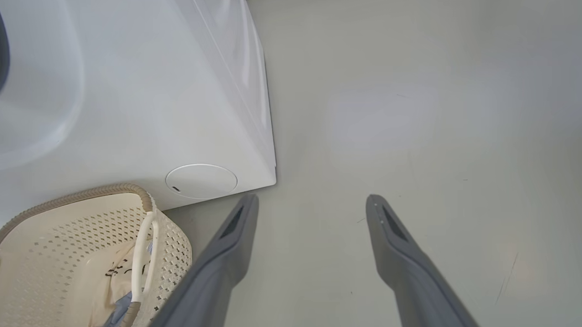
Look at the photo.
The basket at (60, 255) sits 47.5 cm from the camera.
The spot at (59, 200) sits 42.0 cm from the camera.
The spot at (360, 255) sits 39.5 cm from the camera.
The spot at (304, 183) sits 48.5 cm from the camera.
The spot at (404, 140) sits 48.0 cm from the camera.
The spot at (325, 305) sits 37.2 cm from the camera.
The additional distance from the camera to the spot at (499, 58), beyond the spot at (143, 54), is 26.9 cm.
